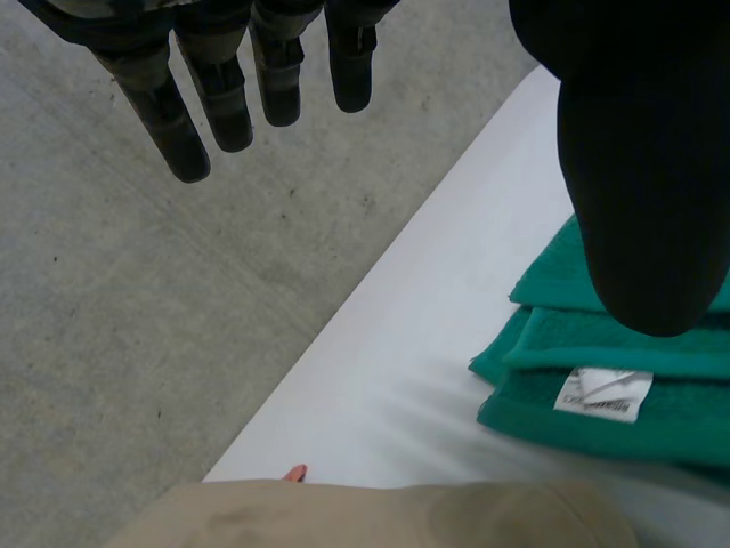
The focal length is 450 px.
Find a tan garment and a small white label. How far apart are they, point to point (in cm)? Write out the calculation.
Tan garment: at (236, 514), depth ≈ 29.0 cm
Small white label: at (609, 394), depth ≈ 23.1 cm
Difference across the image ≈ 23.1 cm
Depth difference = 29.0 − 23.1 = 5.9 cm
Distance = √(difference across the image² + depth difference²) = √(23.1² + 5.9²) = 23.8 cm
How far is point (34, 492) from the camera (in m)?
0.52
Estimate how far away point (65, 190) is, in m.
0.54
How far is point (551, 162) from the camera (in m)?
0.47
